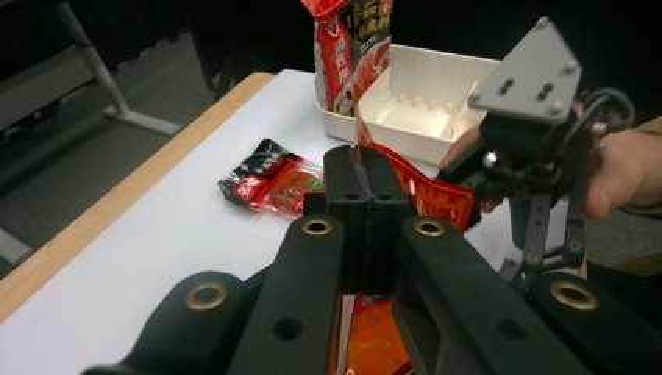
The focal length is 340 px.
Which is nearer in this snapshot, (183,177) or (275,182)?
(275,182)

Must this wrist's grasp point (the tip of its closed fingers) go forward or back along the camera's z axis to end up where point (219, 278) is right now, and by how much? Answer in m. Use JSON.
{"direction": "back", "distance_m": 0.045}

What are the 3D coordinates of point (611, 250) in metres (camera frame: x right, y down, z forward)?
(0.929, 0.208, 1.115)

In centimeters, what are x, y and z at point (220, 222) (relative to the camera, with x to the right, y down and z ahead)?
(-13.3, 4.2, 40.9)

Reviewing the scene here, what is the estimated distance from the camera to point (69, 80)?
58.77 inches

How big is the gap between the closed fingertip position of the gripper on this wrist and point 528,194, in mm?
164

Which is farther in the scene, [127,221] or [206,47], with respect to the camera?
[206,47]

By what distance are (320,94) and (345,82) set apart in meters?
0.039

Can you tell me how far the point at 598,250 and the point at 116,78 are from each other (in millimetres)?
2536

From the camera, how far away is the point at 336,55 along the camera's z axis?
0.403 m

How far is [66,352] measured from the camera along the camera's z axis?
31.2 centimetres

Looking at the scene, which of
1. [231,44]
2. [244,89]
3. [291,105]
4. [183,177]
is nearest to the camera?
[183,177]

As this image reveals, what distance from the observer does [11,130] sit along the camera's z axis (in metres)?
1.654

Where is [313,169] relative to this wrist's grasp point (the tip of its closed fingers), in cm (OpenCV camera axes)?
(-2.9, -2.0, 34.3)

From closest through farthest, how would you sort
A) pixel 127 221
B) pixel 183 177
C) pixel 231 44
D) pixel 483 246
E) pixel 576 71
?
1. pixel 576 71
2. pixel 483 246
3. pixel 127 221
4. pixel 183 177
5. pixel 231 44

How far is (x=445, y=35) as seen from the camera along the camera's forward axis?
91.4 centimetres

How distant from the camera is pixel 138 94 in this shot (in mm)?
1902

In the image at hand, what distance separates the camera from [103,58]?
6.577ft

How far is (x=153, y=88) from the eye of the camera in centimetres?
194.0

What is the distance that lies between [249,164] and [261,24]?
1.071 meters

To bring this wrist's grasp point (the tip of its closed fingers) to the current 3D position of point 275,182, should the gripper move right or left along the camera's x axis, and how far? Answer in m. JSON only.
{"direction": "left", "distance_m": 0.074}

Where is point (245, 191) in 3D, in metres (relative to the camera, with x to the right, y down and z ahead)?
(-0.107, 0.004, 0.427)

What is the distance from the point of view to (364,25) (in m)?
0.422

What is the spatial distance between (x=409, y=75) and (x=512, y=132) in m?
0.333

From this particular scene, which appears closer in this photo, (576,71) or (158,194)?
(576,71)

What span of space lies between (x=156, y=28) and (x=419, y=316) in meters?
2.735

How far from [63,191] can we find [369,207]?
5.746 ft
